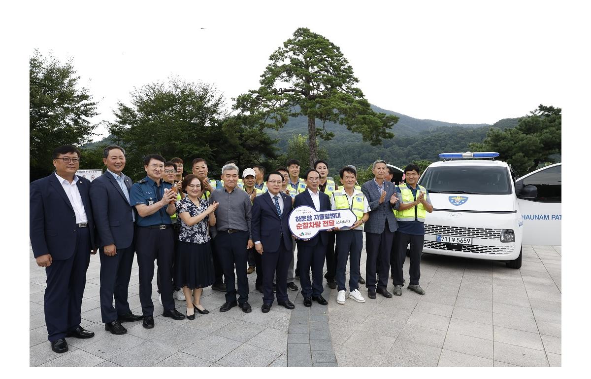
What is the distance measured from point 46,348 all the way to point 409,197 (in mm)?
4532

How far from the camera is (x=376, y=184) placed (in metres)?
4.73

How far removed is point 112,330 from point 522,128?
2595 cm

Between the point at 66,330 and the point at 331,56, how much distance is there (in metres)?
19.4

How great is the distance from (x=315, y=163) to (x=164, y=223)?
260 centimetres

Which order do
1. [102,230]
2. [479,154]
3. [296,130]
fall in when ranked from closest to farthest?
[102,230] < [479,154] < [296,130]

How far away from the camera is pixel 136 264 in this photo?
21.0 feet

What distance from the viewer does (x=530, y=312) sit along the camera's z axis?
4.18 metres

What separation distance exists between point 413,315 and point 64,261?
384cm

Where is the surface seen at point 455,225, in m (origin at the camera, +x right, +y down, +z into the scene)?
(2.77, 0.63, 5.75)

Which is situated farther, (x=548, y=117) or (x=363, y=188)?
(x=548, y=117)

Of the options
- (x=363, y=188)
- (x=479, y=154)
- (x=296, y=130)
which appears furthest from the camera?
(x=296, y=130)

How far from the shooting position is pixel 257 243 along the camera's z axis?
4.07 meters

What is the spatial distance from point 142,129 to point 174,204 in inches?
905

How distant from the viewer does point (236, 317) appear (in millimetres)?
3932

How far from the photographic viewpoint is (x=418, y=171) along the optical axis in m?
4.91

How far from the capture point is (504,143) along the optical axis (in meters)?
21.5

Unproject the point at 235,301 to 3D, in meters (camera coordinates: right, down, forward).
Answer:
(-0.77, 1.43, 4.27)

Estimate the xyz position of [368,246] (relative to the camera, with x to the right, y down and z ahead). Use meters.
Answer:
(1.03, 0.80, 4.69)

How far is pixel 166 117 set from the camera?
23734 mm

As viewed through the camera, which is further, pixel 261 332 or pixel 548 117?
pixel 548 117

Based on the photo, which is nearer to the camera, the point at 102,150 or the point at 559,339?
the point at 559,339

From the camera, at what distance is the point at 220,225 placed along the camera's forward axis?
158 inches
